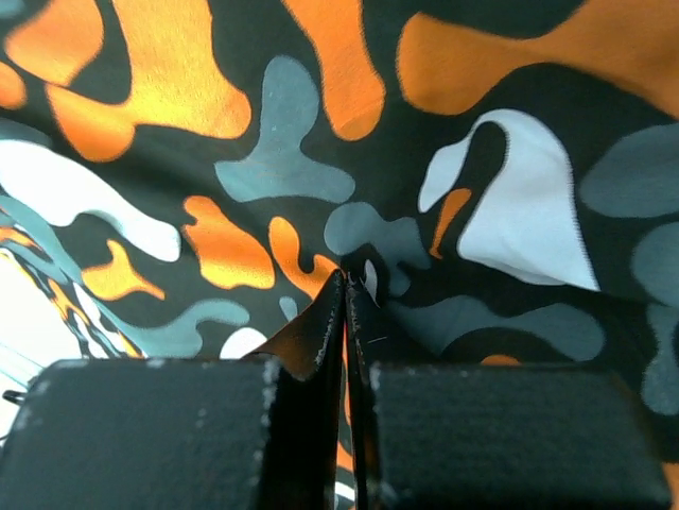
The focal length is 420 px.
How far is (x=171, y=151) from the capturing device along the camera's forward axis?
5.61 inches

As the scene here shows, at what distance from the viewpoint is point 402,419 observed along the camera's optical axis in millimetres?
33

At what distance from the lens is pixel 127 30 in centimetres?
12.1

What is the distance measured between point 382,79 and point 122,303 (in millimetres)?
155

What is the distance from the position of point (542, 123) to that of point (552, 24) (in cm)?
2.1

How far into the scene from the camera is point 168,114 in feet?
0.440

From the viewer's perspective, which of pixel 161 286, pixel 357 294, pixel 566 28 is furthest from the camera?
pixel 161 286

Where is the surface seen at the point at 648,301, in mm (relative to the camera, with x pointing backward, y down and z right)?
(-112, 9, 84)

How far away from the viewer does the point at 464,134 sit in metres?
0.108

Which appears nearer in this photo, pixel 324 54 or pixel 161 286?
pixel 324 54

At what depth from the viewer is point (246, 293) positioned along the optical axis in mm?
171

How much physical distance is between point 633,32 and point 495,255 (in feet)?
0.194

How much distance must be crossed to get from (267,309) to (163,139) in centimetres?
7.4

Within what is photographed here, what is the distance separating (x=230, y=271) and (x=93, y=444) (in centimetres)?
13.8

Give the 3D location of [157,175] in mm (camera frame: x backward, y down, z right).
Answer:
(-150, -32, -64)

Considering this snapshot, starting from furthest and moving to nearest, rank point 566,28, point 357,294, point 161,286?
point 161,286
point 357,294
point 566,28

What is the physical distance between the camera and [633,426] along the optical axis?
0.103ft

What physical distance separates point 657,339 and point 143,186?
17.3 cm

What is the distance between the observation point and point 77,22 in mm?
125

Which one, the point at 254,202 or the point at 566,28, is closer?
the point at 566,28

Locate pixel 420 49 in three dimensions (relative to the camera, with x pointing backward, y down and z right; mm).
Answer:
(-98, -52, 20)

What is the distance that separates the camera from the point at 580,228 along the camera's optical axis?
10.6cm
